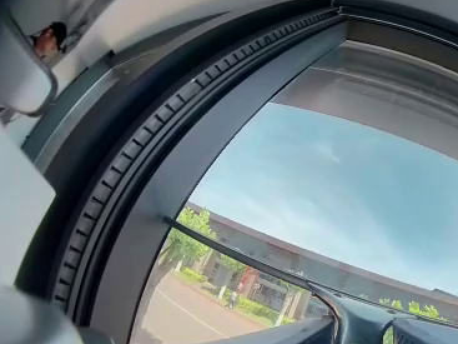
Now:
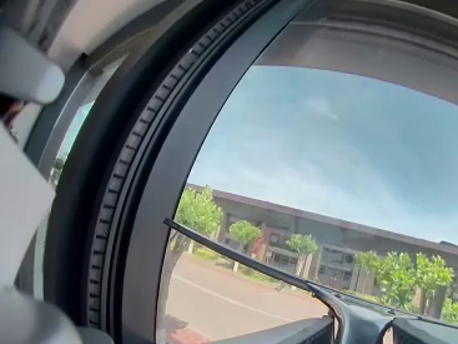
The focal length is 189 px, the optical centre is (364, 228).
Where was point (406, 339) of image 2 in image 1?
on the gripper
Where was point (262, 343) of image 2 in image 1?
on the gripper
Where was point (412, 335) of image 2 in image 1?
on the gripper
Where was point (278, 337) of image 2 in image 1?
on the gripper
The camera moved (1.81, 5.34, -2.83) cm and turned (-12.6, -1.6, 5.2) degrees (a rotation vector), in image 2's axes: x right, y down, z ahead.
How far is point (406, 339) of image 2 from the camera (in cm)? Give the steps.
Match in image 1: it moves with the camera, so can't triangulate
Depth by eye ≈ 8.6 cm
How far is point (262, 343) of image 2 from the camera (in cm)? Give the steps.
Match in image 1: it moves with the camera, so can't triangulate
Depth by eye ≈ 6.3 cm
